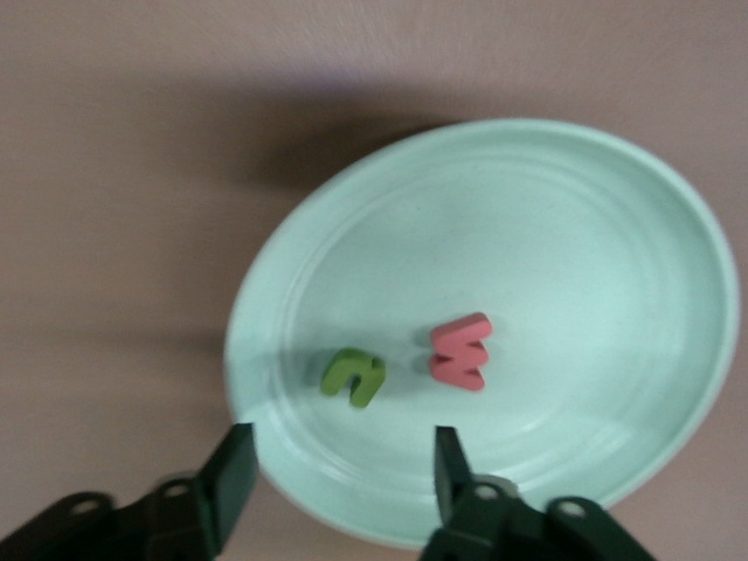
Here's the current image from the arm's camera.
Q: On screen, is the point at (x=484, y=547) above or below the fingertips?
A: Below.
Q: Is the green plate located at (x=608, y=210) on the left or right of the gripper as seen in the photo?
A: Right.
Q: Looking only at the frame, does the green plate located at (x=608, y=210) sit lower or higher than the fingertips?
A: Higher.
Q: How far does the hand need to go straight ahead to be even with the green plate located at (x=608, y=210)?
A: 16mm.
